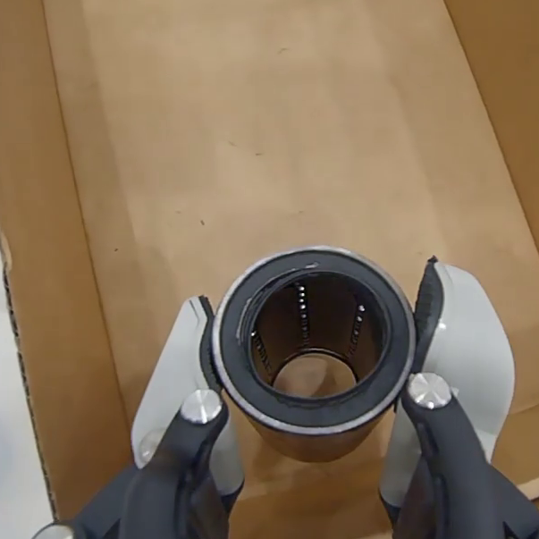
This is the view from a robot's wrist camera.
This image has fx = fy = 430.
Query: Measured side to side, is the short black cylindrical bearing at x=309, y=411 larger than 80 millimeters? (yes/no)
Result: No
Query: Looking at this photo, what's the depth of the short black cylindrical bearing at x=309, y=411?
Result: The depth is 0.098 meters.
